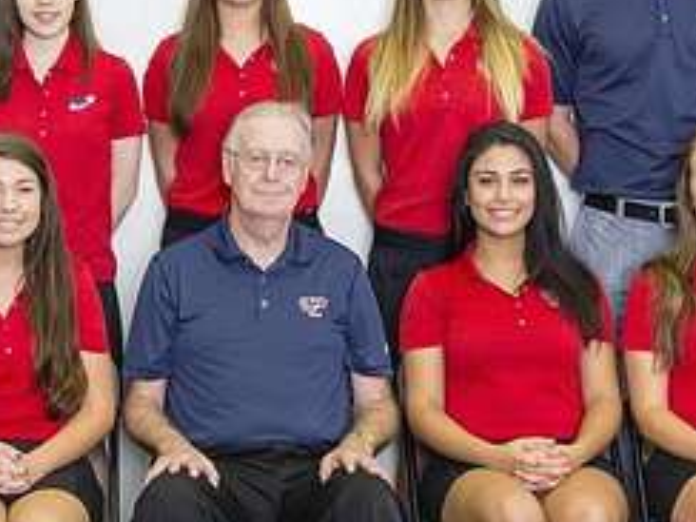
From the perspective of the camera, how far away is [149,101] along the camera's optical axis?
3995mm

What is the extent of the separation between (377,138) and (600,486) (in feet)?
3.45

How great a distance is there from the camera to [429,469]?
354cm

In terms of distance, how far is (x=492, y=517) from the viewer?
322 centimetres

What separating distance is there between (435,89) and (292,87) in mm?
321

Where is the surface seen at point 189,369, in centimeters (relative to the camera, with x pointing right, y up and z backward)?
(-33, -23, -352)

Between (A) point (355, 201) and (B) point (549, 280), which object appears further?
(A) point (355, 201)

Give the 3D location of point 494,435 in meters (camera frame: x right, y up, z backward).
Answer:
(0.31, -0.36, -3.51)

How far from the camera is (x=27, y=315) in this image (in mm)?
3398

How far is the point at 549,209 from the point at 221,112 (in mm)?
798

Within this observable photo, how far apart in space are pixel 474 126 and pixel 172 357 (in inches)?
34.0

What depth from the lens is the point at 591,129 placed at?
3.95 meters

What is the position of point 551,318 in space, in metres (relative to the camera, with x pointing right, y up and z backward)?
(0.42, -0.12, -3.53)

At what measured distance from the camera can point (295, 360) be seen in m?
3.49

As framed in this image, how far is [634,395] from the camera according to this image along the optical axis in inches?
138

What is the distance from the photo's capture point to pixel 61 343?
3371 millimetres

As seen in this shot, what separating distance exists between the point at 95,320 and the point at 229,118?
636mm

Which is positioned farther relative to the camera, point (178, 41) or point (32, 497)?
point (178, 41)

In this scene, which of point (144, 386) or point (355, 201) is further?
point (355, 201)

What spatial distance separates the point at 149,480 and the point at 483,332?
0.77 metres

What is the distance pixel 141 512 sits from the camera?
316cm
